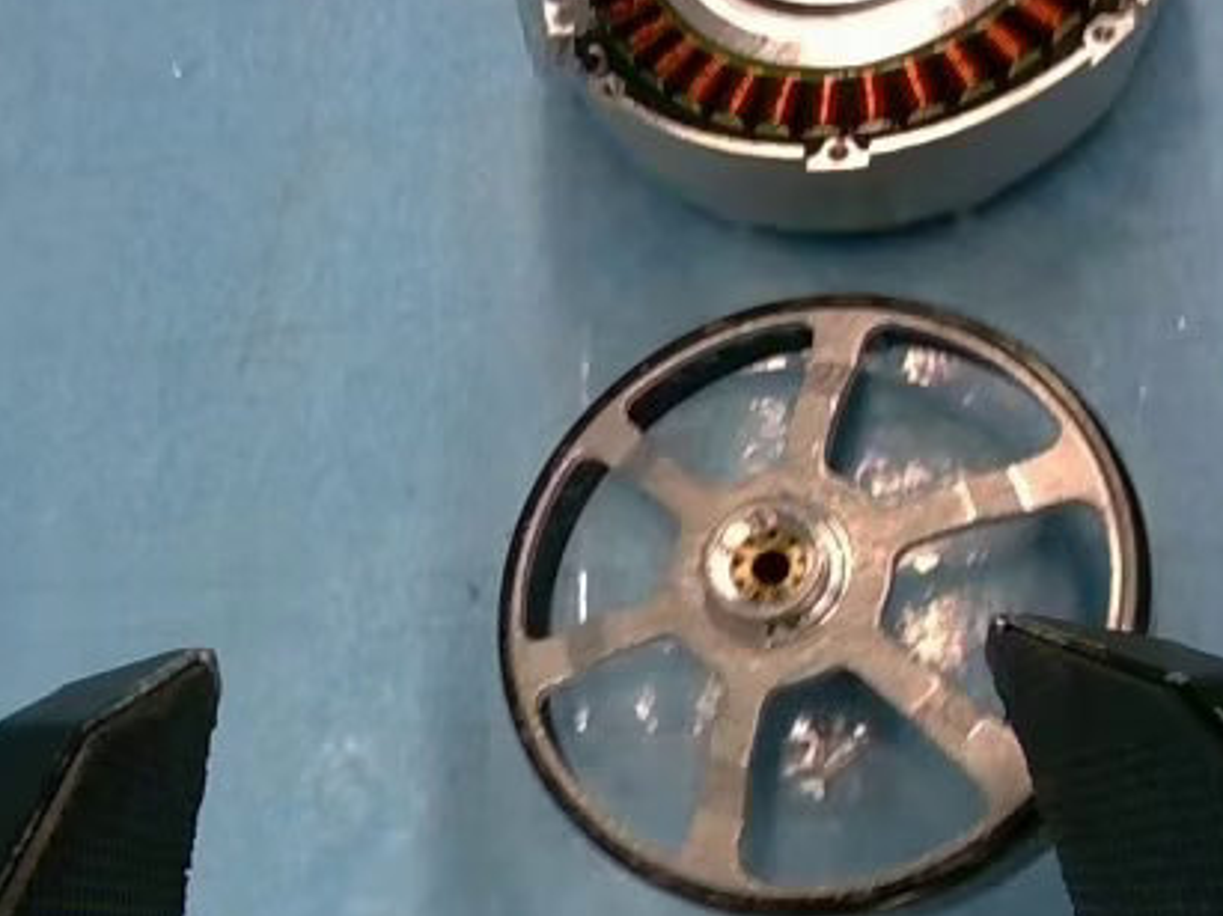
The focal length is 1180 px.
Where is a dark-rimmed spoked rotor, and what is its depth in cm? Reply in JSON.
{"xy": [772, 593], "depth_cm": 14.5}
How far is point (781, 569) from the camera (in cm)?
14.7
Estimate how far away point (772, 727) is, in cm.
15.2
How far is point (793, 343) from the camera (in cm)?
16.1
